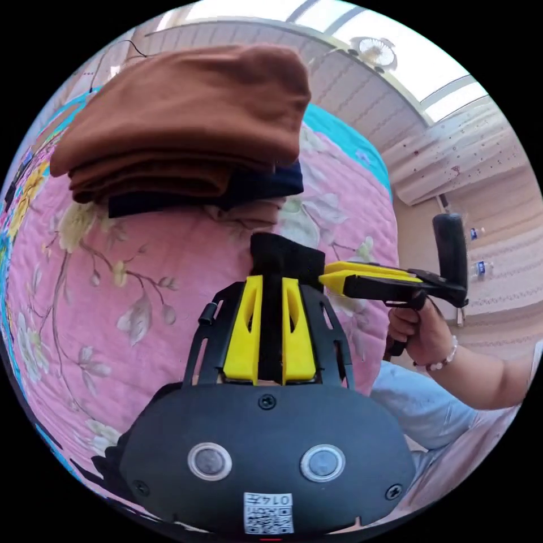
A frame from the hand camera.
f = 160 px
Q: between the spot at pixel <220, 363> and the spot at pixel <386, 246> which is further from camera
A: the spot at pixel <386, 246>
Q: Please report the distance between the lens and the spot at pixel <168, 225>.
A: around 17.2 cm
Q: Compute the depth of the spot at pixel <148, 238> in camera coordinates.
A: around 16.0 cm
